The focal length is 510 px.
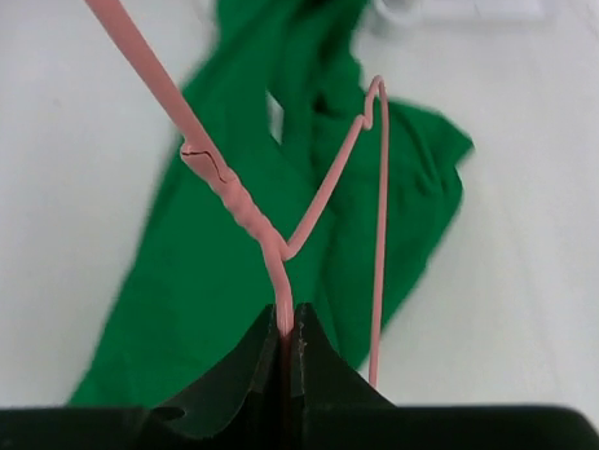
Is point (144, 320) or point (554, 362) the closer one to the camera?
point (144, 320)

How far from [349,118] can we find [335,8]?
98 millimetres

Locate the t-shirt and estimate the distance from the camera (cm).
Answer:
(216, 260), 36.4 cm

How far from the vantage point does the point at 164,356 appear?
32.3 centimetres

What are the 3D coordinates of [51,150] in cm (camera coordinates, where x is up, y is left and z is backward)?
(5.9, 19.8, -41.2)

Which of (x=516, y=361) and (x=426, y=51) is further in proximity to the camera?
(x=426, y=51)

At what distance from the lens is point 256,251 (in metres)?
0.37

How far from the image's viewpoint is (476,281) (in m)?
0.44

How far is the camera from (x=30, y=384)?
351mm

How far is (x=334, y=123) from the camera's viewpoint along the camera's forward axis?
41.5 cm

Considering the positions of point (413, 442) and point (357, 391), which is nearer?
point (413, 442)

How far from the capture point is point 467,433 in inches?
1.27

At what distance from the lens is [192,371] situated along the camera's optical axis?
0.32 metres

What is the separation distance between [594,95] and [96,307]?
0.53 m

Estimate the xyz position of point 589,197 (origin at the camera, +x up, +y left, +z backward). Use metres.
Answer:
(0.027, -0.285, -0.496)

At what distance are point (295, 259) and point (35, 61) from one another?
0.28 m

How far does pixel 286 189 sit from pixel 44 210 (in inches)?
7.35

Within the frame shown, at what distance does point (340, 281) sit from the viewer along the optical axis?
0.39 metres
